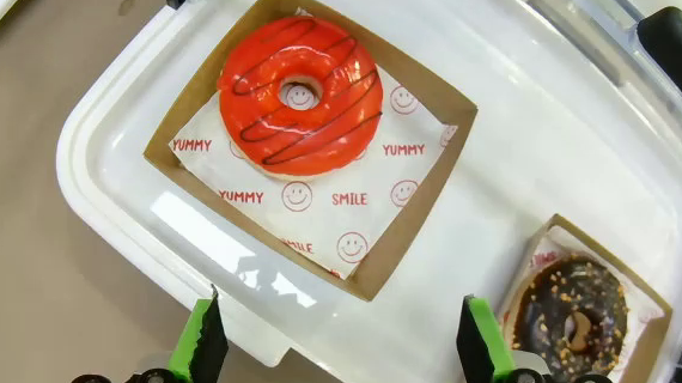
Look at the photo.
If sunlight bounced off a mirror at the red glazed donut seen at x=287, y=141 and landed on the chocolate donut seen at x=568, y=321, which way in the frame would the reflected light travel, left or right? right
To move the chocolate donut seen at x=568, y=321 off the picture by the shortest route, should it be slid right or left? right
